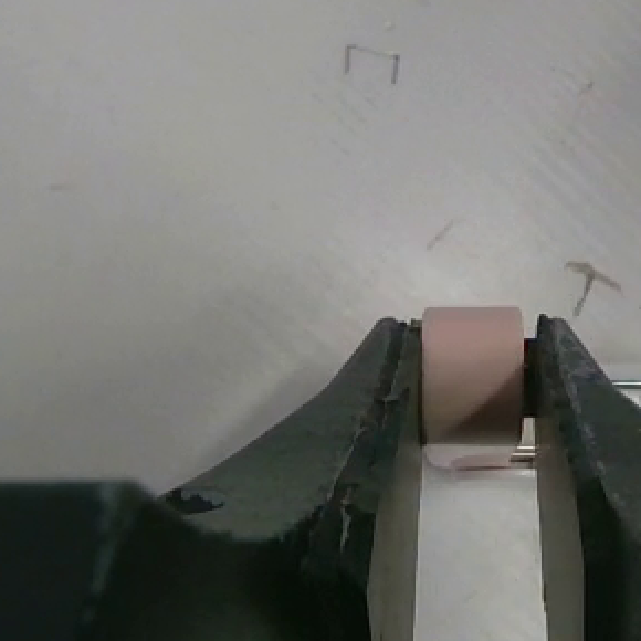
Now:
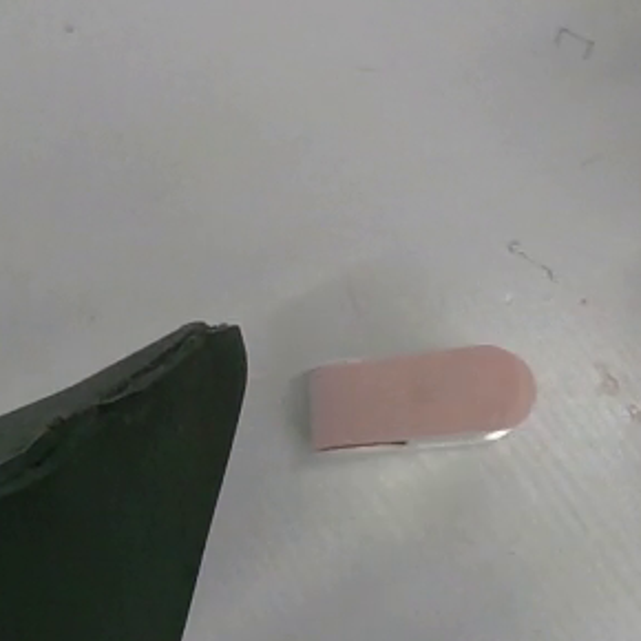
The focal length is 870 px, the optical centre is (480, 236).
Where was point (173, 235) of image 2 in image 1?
out of view
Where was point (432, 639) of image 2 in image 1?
out of view
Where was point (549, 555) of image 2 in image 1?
out of view
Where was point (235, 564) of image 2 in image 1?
out of view
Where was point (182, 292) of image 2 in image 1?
out of view
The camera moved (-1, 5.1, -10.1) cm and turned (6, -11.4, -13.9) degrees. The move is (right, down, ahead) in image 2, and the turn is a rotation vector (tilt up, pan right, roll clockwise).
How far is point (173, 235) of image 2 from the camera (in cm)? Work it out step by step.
In image 1: out of view, so can't triangulate
Estimated depth ~ 27.2 cm
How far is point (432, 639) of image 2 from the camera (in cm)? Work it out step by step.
In image 1: out of view, so can't triangulate
Estimated depth ~ 25.1 cm
